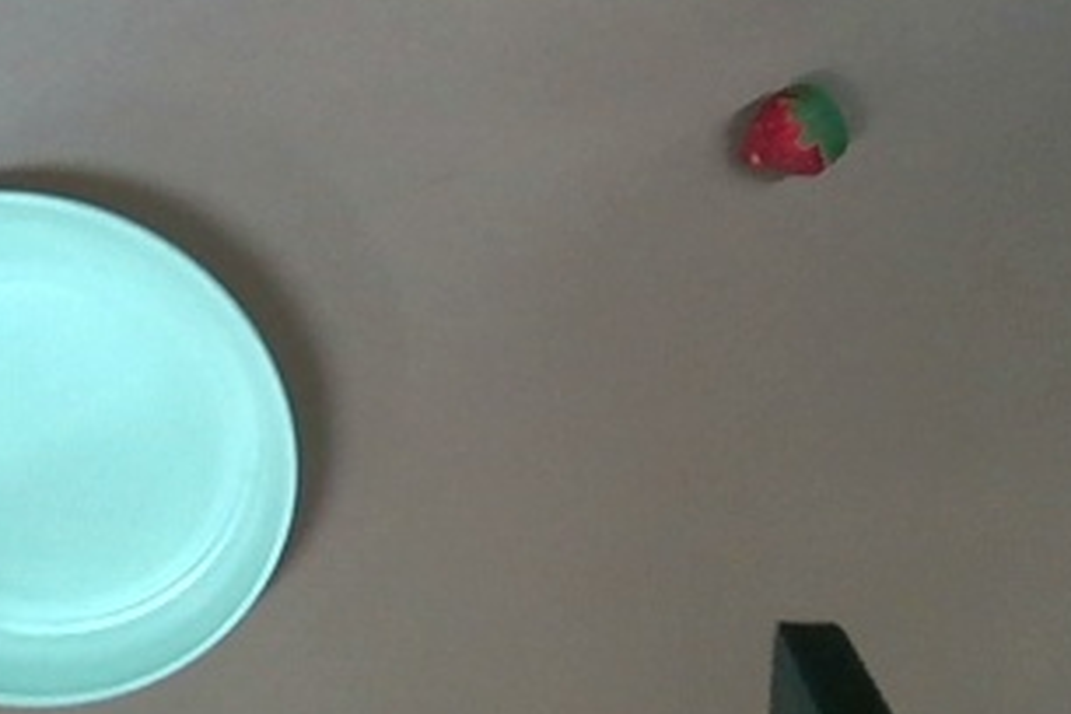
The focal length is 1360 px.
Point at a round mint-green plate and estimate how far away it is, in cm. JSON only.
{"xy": [15, 418], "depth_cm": 49.8}
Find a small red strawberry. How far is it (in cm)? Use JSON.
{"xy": [792, 138], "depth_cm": 45.4}
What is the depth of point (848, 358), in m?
0.505
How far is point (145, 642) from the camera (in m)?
0.509
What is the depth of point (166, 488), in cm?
50.4
